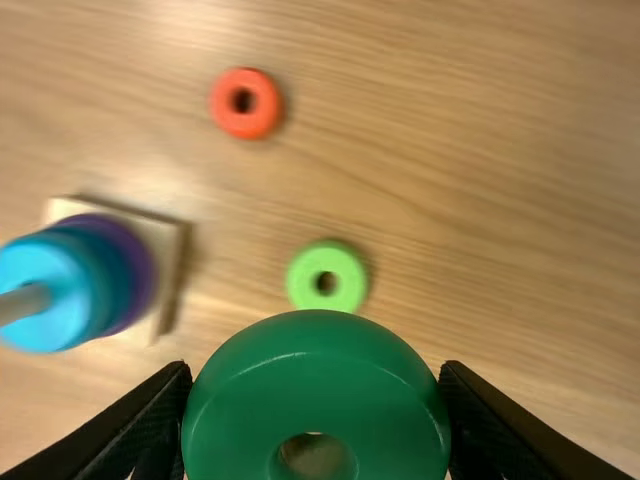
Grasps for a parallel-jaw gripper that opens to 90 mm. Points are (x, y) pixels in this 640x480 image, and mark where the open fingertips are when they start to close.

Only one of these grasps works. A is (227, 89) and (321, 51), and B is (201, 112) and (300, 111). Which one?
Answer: B

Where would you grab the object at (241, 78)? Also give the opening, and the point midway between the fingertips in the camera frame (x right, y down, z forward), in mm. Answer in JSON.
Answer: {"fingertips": [[214, 142], [287, 75]], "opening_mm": 63, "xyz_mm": [-41, -86, 251]}

